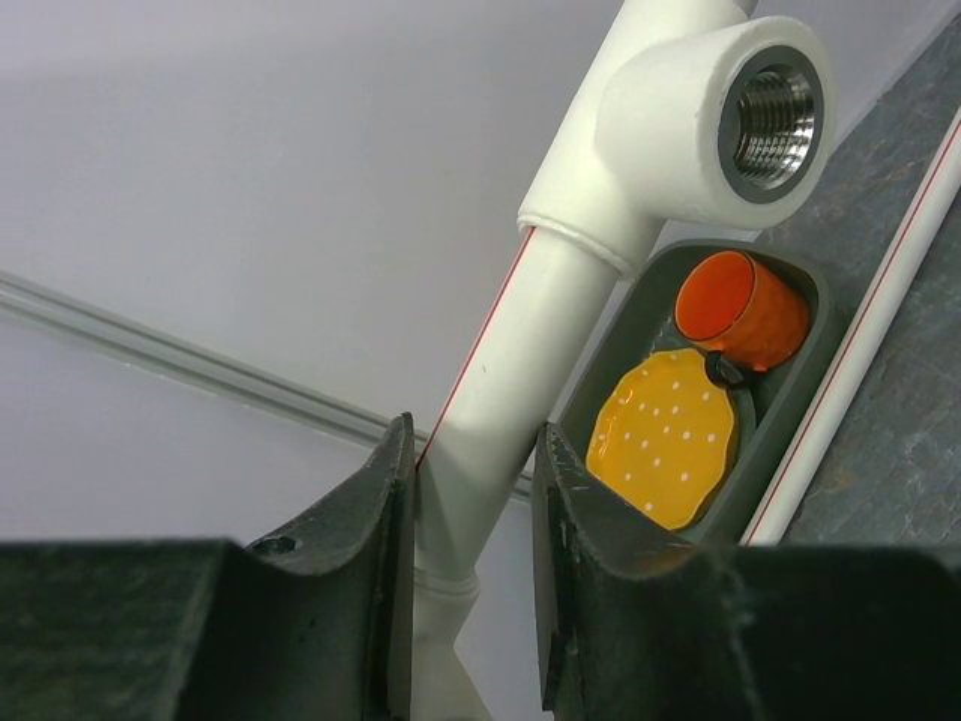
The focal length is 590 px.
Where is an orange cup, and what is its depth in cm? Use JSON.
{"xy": [736, 308], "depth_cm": 49.6}
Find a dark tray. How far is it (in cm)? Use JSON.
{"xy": [641, 329], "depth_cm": 66.8}
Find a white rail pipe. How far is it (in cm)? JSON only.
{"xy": [933, 202], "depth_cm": 45.2}
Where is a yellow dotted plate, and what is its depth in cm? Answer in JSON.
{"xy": [662, 449], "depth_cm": 58.0}
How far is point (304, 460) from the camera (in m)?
0.621
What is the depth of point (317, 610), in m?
0.048
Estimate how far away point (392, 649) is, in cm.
8.1
